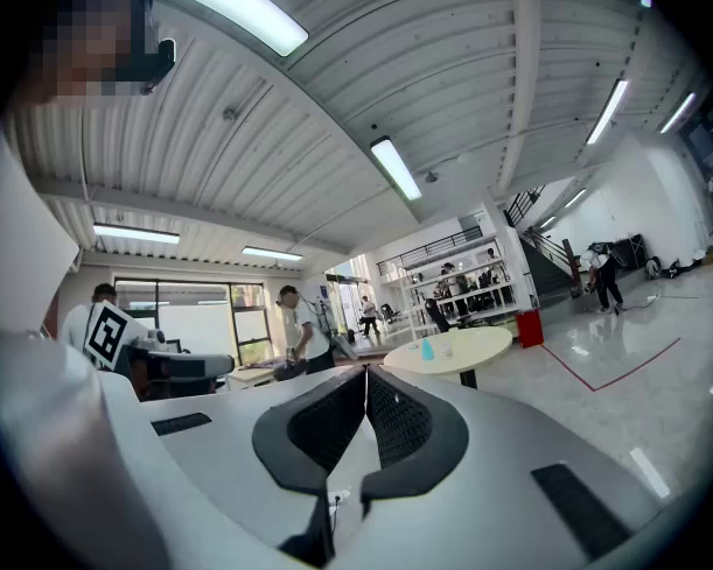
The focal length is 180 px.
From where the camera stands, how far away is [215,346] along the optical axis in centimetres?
330.5

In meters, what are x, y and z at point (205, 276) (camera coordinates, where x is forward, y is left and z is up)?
(3.358, 3.446, 0.169)

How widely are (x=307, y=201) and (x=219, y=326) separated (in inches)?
138.02

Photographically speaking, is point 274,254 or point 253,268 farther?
point 253,268

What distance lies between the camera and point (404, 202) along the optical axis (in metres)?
2.636

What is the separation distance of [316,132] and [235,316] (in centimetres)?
422.5

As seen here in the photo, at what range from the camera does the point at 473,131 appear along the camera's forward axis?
1.457m

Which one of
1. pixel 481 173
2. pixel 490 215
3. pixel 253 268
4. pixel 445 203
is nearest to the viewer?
pixel 481 173

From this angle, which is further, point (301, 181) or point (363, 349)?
point (363, 349)

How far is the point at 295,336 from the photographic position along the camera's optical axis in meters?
4.213

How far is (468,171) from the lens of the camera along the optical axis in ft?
7.389

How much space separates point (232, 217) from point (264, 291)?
2.777m

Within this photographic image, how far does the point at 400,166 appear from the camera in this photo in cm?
159.4

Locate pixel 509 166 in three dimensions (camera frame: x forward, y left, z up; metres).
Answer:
(1.886, -2.407, 1.888)

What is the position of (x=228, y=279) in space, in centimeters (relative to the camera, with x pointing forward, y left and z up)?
(383.0, 316.7, 13.0)

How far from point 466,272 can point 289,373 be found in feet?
10.062

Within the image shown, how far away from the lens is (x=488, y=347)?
0.902 meters

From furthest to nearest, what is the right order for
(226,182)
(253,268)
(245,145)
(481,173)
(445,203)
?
1. (253,268)
2. (445,203)
3. (481,173)
4. (226,182)
5. (245,145)

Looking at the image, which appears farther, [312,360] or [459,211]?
[459,211]

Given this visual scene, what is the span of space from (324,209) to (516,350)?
377.3 cm

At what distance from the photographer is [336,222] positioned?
3.146m

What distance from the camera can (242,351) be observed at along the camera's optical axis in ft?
12.281

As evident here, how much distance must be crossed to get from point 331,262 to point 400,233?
6.697 feet
